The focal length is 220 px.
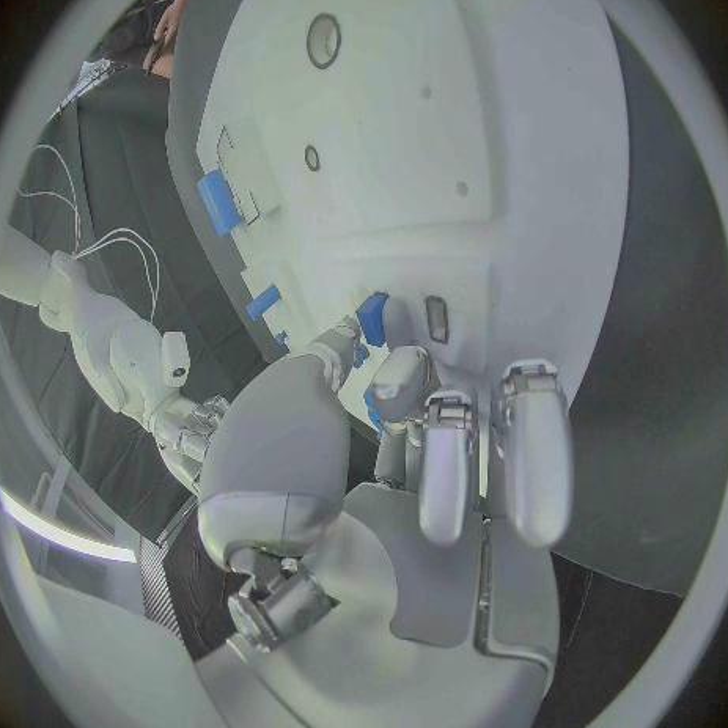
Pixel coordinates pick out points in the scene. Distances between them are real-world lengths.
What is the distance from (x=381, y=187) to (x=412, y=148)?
0.022 metres

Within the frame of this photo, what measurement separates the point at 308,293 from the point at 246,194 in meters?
0.092

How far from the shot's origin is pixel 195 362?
2.823 feet

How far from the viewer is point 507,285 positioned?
77 mm

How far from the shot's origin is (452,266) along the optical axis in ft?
0.280

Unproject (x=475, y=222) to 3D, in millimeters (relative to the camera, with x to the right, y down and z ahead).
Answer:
(42, -43, 67)

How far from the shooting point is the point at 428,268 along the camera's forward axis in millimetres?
94

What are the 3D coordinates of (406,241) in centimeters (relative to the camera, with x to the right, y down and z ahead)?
(2.1, -4.9, 9.8)

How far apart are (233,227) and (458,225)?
0.769 ft

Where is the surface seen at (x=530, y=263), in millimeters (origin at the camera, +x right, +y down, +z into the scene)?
(65, -32, 65)

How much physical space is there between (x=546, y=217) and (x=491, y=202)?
0.021 m

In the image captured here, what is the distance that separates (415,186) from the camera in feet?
0.241

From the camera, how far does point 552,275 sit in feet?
0.198

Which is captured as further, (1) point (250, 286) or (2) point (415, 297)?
(1) point (250, 286)

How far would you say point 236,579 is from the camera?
23.53 inches

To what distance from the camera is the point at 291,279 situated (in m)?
0.198

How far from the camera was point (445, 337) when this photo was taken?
0.110 meters

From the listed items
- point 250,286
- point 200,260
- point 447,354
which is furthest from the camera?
point 200,260

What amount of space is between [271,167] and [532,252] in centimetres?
17.0

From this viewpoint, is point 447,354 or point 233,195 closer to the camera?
point 447,354

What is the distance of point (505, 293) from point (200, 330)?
114.8 cm

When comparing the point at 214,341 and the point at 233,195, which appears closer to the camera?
the point at 233,195

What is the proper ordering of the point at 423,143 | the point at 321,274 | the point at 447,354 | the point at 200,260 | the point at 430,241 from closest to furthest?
the point at 423,143, the point at 430,241, the point at 447,354, the point at 321,274, the point at 200,260
